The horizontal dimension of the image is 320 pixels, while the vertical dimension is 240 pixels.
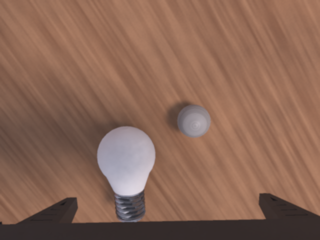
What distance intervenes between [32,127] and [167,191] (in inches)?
5.28

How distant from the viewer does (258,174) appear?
254 mm

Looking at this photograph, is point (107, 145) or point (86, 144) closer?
point (107, 145)

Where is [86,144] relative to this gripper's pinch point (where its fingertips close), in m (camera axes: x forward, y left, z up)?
(0.112, 0.069, 0.018)

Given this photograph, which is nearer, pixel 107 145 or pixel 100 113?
pixel 107 145

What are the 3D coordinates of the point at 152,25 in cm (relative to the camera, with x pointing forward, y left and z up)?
(22.2, 0.6, 7.5)

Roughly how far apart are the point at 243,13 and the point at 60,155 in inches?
7.71

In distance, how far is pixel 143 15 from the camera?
0.220 m

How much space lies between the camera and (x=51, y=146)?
25.2cm

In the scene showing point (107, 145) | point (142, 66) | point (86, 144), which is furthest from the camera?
point (86, 144)

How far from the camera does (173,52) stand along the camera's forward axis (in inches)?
8.93

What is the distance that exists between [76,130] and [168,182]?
9.5 centimetres

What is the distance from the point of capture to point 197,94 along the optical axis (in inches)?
9.28

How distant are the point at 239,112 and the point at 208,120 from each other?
0.116 feet

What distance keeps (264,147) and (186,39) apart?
0.115m

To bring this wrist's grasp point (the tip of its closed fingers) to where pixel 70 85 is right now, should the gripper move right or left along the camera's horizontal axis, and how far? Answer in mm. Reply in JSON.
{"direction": "left", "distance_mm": 79}

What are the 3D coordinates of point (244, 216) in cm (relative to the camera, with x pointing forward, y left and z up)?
(26.6, -8.0, -9.1)

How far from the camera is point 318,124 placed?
240 millimetres

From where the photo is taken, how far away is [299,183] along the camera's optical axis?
256mm

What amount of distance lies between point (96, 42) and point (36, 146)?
0.108 metres

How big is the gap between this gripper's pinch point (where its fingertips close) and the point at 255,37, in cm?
15.2

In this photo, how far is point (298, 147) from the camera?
24.6cm

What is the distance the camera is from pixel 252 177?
10.04 inches

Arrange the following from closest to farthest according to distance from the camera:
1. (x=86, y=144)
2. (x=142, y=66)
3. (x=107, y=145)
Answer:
(x=107, y=145) → (x=142, y=66) → (x=86, y=144)

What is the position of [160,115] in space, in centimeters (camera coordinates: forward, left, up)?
(24.2, 0.0, 0.4)
